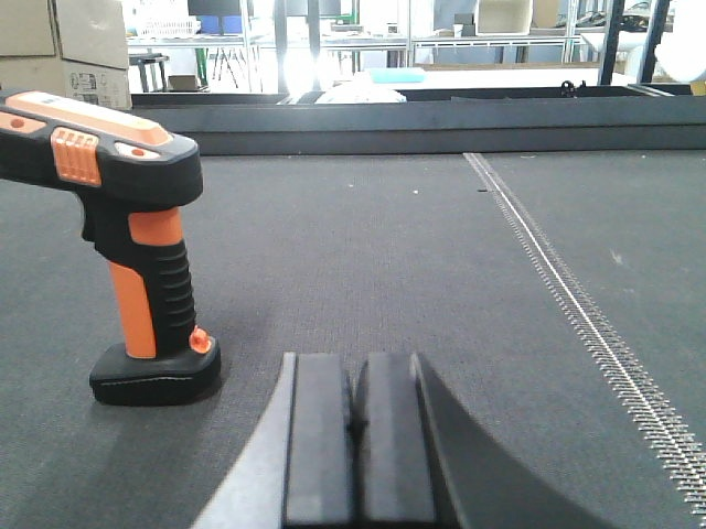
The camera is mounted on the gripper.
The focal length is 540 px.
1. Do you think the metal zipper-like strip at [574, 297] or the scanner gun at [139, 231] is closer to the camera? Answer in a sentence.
The nearer to the camera, of the metal zipper-like strip at [574, 297] and the scanner gun at [139, 231], is the scanner gun.
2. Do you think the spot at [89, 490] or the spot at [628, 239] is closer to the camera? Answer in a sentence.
The nearer to the camera, of the spot at [89, 490] and the spot at [628, 239], is the spot at [89, 490].
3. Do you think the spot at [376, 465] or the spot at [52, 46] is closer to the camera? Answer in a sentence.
The nearer to the camera, of the spot at [376, 465] and the spot at [52, 46], is the spot at [376, 465].
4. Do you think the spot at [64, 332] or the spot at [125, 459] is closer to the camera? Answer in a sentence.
The nearer to the camera, of the spot at [64, 332] and the spot at [125, 459], is the spot at [125, 459].
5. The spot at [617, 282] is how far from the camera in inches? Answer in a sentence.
Relative to the camera, the spot at [617, 282] sits at a depth of 18.8 inches.
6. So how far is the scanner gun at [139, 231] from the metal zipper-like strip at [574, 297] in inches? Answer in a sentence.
In the real scene, the scanner gun at [139, 231] and the metal zipper-like strip at [574, 297] are separated by 13.4 inches, point to point.
